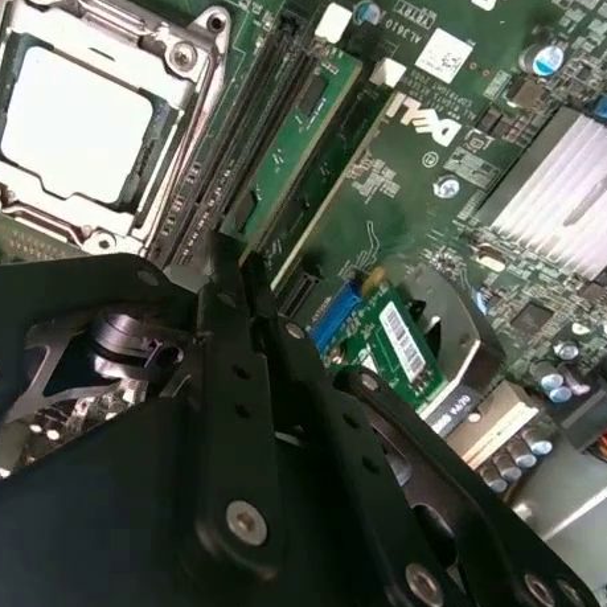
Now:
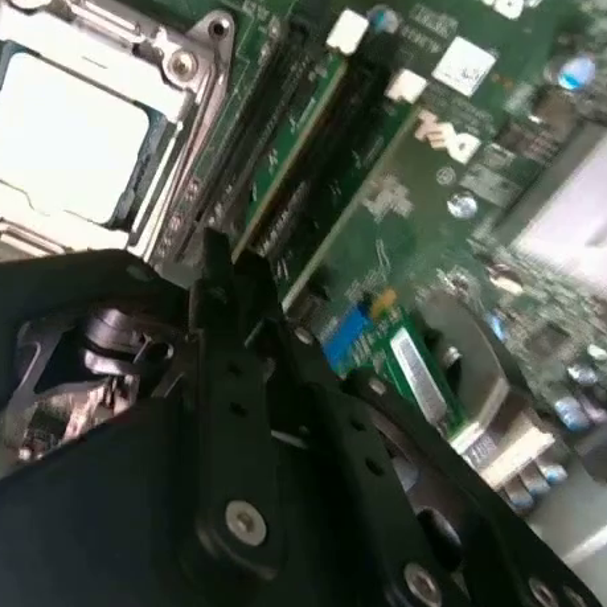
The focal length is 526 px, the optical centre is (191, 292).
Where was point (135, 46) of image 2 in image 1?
[140, 39]
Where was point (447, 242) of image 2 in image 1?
[433, 223]
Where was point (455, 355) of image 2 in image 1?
[435, 319]
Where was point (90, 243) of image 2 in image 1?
[99, 224]
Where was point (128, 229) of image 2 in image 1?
[134, 211]
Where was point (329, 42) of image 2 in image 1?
[317, 33]
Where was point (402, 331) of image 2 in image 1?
[390, 304]
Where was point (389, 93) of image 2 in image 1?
[373, 79]
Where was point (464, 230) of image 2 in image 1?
[450, 211]
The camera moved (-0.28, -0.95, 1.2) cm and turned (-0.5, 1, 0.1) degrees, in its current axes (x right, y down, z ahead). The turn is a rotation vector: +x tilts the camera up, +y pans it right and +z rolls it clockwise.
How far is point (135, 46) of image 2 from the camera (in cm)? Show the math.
Match in image 1: (140, 39)
Lens distortion: small
Without the rotation = (140, 39) rotated by (0.5, -1, -0.1) degrees = (130, 33)
Disparity in y = 33 − 46 = -13 px
Pixels from centre = 33 − 292 = -259 px
Depth = (focal length × move down − pixels from centre × move ahead) / disparity = (526 × (-0.95) − (-259) × 1.2) / (-13) = (-499.7 − (-310.8)) / (-13) = -188.9 / (-13) = 14.5 cm
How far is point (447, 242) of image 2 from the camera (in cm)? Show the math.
Match in image 1: (433, 223)
Lens distortion: small
Without the rotation = (433, 223) rotated by (0.5, -1, -0.1) degrees = (422, 218)
Disparity in x = 422 − 447 = -25 px
Pixels from centre = 422 − 191 = 231 px
Depth = (focal length × move right − pixels from centre × move ahead) / disparity = (526 × (-0.28) − 231 × 1.2) / (-25) = (-147.28 − 277.2) / (-25) = -424.48 / (-25) = 17.0 cm
